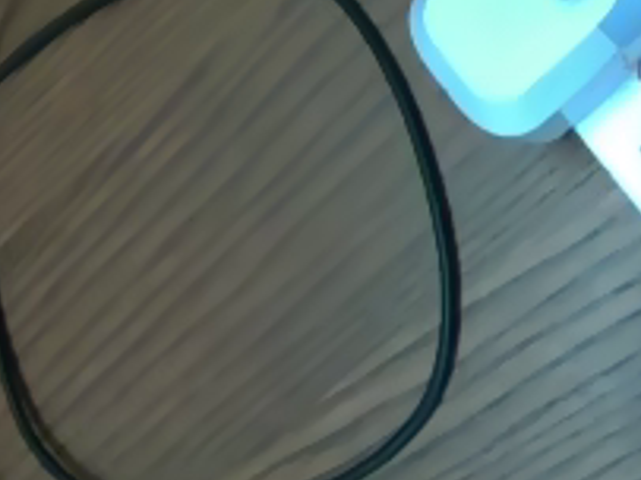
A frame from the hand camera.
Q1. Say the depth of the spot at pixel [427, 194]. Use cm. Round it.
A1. Roughly 32 centimeters

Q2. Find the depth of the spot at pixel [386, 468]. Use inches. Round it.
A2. Roughly 13 inches

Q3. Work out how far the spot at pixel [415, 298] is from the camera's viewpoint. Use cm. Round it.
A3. Roughly 32 centimeters

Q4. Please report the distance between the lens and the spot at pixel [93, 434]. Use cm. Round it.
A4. Roughly 38 centimeters

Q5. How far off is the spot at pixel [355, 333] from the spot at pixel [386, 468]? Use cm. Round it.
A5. Roughly 4 centimeters

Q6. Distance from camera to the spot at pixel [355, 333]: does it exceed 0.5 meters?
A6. Nope

